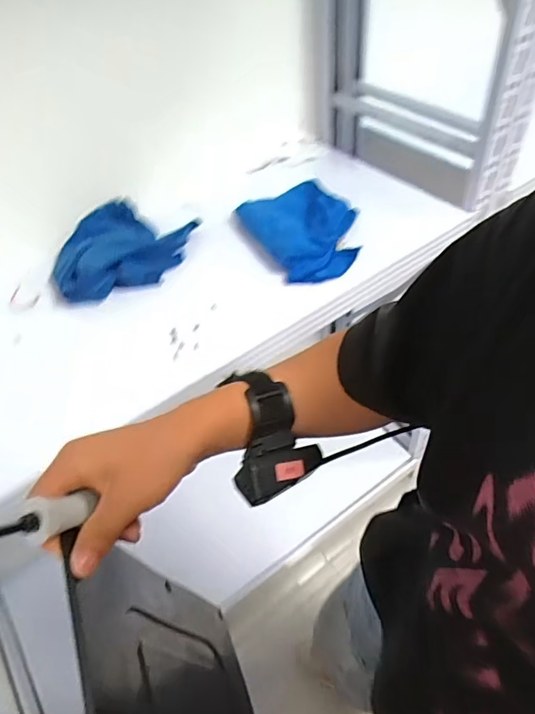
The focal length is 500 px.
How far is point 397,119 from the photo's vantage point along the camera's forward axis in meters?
0.907

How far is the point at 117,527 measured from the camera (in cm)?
32.1

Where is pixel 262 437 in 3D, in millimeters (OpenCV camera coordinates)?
(-4, 61, 380)

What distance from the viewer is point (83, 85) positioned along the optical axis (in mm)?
911

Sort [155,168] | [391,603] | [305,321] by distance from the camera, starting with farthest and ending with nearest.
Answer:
[155,168] > [305,321] > [391,603]

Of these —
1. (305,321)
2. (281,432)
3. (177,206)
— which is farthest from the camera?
(177,206)

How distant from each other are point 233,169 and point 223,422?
1.034 meters

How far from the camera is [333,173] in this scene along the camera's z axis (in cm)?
101.2

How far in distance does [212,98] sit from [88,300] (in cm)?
51.8

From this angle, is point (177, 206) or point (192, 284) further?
point (177, 206)

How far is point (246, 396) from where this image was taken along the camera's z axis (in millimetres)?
376

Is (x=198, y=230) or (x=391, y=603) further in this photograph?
(x=198, y=230)

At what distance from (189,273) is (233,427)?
0.509m

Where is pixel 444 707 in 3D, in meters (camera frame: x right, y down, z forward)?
(0.126, 0.248, 0.355)

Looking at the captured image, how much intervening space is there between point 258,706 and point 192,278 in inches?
37.82

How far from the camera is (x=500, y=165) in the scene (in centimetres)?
81.3

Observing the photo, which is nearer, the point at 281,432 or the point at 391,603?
the point at 281,432

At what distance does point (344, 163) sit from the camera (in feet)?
3.249

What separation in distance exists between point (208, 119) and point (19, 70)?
383mm

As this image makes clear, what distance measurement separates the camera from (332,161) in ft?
3.254

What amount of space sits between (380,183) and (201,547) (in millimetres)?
932

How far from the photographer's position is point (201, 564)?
121.0 centimetres

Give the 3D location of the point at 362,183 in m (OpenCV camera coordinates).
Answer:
(0.196, -0.358, 1.037)
